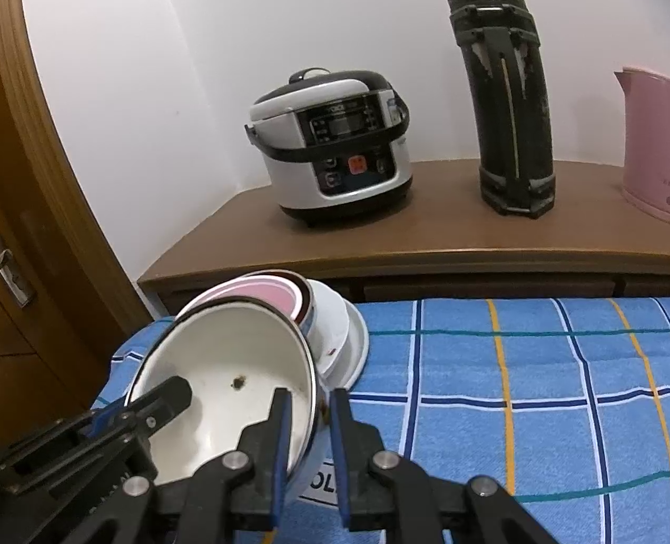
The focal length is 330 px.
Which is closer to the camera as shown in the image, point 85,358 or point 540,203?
point 540,203

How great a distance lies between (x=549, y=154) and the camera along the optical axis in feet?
1.104

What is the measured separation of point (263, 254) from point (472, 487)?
0.402 meters

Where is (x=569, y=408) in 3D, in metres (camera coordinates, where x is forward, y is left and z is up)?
(0.192, -0.193, -0.099)

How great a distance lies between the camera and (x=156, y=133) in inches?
20.97

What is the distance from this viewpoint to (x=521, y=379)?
8.99 inches

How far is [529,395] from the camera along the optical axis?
21.5 cm

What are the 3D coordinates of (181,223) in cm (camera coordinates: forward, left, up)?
(60.5, 31.0, 10.8)

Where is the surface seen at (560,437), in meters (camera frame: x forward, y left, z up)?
(0.175, -0.175, -0.115)

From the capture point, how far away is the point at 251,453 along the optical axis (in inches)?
2.91

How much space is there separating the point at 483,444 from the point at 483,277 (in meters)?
0.200

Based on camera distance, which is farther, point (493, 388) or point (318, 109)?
point (318, 109)

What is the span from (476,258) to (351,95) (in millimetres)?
238

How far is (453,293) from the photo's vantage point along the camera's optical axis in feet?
1.176

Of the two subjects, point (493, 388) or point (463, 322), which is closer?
point (493, 388)

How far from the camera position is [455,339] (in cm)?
28.3

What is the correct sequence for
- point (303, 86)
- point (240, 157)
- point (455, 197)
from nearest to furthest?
point (303, 86), point (455, 197), point (240, 157)

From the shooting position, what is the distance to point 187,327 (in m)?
0.149

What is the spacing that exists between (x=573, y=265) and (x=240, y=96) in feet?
2.397

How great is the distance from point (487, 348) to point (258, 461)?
253mm

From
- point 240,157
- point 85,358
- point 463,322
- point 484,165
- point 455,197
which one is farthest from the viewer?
point 240,157

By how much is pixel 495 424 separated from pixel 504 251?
0.185 meters

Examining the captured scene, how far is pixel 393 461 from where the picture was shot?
7.0cm
